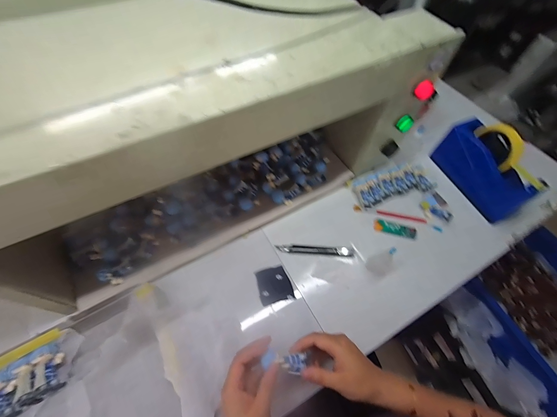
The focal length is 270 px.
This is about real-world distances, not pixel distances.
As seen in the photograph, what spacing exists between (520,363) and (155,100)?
3.324ft

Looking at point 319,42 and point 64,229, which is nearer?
point 319,42

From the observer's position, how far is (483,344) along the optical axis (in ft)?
2.50

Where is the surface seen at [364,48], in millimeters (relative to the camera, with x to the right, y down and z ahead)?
(107, -199, 331)

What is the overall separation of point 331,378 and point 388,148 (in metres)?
0.41

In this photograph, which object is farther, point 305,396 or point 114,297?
point 114,297

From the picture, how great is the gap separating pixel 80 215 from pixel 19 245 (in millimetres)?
103

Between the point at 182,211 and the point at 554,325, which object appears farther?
the point at 554,325

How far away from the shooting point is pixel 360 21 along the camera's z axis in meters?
0.37

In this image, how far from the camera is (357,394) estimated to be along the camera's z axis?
12.38 inches

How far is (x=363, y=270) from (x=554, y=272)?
874mm

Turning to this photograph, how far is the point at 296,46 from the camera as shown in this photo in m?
0.34

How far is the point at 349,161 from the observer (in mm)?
564

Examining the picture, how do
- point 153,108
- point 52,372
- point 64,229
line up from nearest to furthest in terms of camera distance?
point 153,108 < point 52,372 < point 64,229

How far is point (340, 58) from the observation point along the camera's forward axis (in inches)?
12.67

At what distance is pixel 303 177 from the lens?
0.54 meters

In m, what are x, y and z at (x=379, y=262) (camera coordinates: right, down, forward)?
(0.184, 0.099, 0.487)

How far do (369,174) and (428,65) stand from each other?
9.18 inches

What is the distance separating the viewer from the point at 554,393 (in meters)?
0.64

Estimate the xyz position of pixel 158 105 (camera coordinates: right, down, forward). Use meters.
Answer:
(-0.123, -0.106, 0.272)

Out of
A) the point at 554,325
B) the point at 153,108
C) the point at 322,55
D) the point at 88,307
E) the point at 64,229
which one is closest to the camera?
the point at 153,108

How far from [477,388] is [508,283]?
0.35m

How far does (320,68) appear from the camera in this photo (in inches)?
12.40
